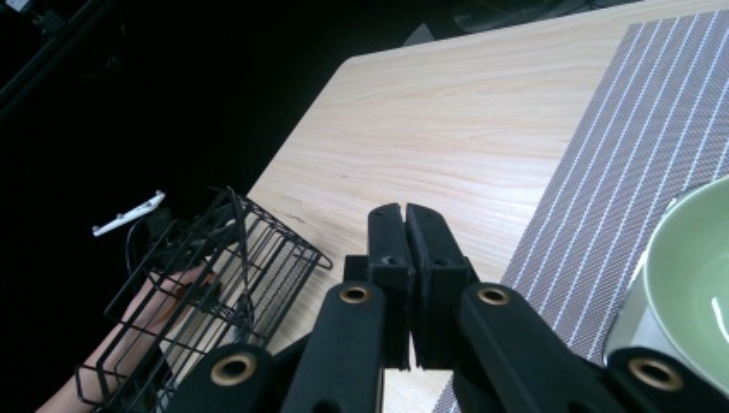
[request] Is it the case that the spot at pixel x=614, y=74 lies farther from the camera than the bowl at x=697, y=276? Return JSON.
[reply] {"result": true}
[request] Of the two, the spot at pixel x=554, y=264 and the spot at pixel x=368, y=83, which one is farther back? Return JSON.
[reply] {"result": "spot at pixel x=368, y=83"}
[request] Tell me which of the placemat at x=619, y=147 and the spot at pixel x=294, y=61 is more distant from the lens. Return JSON.
[reply] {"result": "spot at pixel x=294, y=61"}
[request] Give me the range from the camera to the spot at pixel x=220, y=267. Measure in millimeters. Return JSON.
[reply] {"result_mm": 582}
[request] Estimate how far the placemat at x=619, y=147 lies from the bowl at x=697, y=276 in the physical scene. Measure in millimeters. Return JSON.
[reply] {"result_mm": 136}
[request] Tell me which of the spot at pixel x=411, y=112 and the spot at pixel x=633, y=145 is more distant from the lens. Return JSON.
[reply] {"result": "spot at pixel x=411, y=112"}
[request] Find the distance between the spot at pixel x=614, y=74 and the spot at pixel x=633, y=145. Measure in millimeters. Return JSON.
[reply] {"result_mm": 89}
[request] How far are the spot at pixel x=294, y=61 and the spot at pixel x=368, y=83 from each other? Measure in millimeters. Return JSON.
[reply] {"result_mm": 786}
